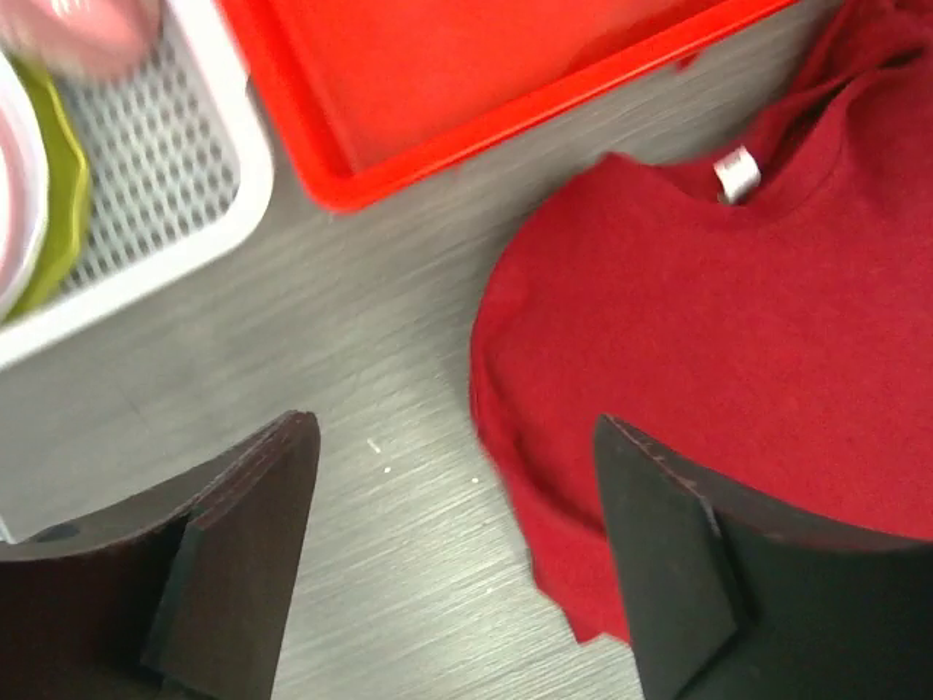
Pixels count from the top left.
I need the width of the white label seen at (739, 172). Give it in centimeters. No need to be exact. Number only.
2

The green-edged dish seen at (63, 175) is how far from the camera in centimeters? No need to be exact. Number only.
31

